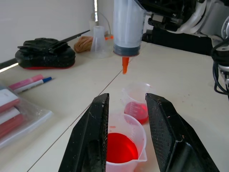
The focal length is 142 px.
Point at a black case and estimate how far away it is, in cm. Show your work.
Pixel: (44, 54)
Edge pixels: (15, 53), (74, 52)
Size in pixels = sqrt((74 - 15)**2 + (53 - 52)**2) = 59 px
True size ~ 21.6 cm
Distance = focal length * true size / size in pixels = 142 * 21.6 / 59 = 52.0 cm
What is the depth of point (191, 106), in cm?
42.7
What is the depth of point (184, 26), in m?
0.205
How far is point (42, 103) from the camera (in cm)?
39.5
